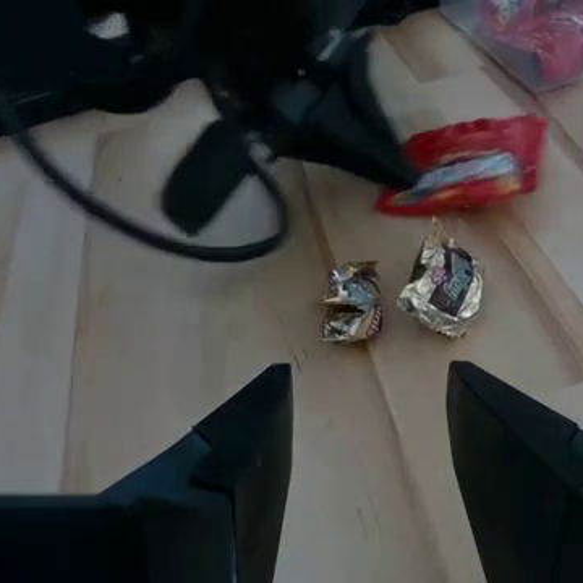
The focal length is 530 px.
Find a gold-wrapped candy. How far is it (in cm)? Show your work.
Pixel: (441, 297)
Endpoints: (414, 265), (482, 296)
Span in the image = sqrt((482 - 414)**2 + (296 - 265)**2) = 75 px
True span ~ 3.1 cm
Depth = focal length * true span / span in the image = 530 * 3.1 / 75 = 21.9 cm
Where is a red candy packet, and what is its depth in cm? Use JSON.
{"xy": [476, 156], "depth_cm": 26.3}
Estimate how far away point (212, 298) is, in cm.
26.5
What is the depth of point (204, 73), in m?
0.248
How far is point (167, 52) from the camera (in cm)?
24.4
